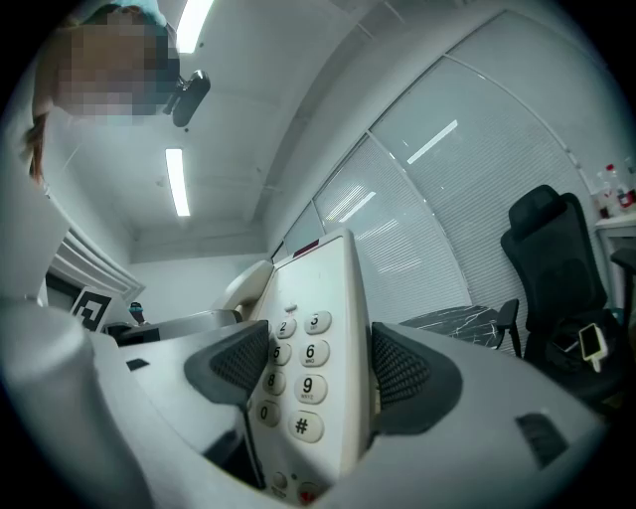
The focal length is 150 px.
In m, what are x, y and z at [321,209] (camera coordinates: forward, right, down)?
(1.812, 0.031, -0.526)

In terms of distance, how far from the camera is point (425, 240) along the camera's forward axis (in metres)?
0.925

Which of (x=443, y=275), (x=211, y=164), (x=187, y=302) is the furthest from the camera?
(x=187, y=302)

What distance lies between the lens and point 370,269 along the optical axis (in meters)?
1.325

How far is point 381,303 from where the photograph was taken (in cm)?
124.4

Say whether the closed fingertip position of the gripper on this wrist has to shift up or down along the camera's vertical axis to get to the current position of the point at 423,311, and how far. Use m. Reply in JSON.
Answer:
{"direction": "down", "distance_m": 0.390}

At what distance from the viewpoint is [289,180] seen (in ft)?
7.822

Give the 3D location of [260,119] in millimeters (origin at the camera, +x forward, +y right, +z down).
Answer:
(1556, -782, -1777)

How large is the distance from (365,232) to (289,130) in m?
1.961

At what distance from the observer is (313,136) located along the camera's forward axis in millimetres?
1776

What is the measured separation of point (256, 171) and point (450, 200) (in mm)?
2705

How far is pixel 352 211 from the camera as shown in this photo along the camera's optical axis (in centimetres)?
143.7

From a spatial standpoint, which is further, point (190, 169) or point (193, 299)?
point (193, 299)

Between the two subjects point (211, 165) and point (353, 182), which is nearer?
point (353, 182)

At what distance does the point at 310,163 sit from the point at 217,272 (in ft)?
8.817

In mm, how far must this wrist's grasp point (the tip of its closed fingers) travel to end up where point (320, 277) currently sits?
35

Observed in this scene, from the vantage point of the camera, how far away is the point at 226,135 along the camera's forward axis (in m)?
1.574

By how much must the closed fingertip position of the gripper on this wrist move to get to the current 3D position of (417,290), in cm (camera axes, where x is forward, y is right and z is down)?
(87.3, 74.2, 23.7)

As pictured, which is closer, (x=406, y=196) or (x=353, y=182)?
(x=406, y=196)

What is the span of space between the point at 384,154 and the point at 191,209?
341.0cm

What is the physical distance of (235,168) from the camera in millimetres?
2122

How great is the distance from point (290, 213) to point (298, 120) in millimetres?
1446

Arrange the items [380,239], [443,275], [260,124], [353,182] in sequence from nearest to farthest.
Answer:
[443,275], [380,239], [353,182], [260,124]

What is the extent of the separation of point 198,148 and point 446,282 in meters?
3.158

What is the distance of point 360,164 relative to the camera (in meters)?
1.297

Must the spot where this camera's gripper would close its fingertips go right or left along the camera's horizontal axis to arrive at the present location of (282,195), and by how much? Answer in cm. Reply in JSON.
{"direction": "left", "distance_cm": 65.6}

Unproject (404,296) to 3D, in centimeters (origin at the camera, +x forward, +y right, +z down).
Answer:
(106.5, 67.9, 35.5)
